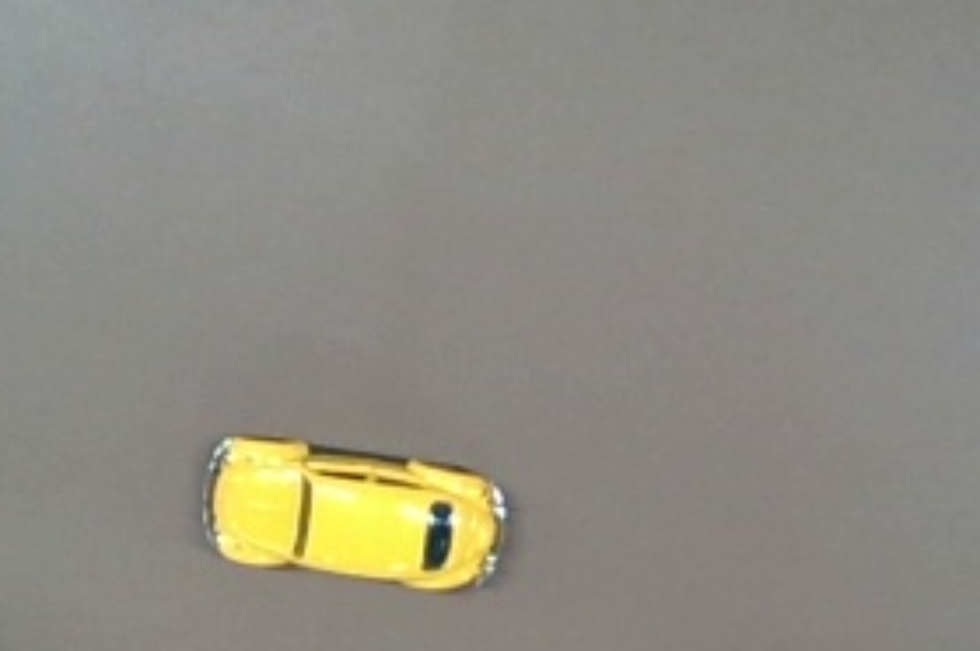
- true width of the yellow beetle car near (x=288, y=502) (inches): 1.7
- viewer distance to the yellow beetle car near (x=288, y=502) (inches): 19.5
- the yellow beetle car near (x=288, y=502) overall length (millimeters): 113
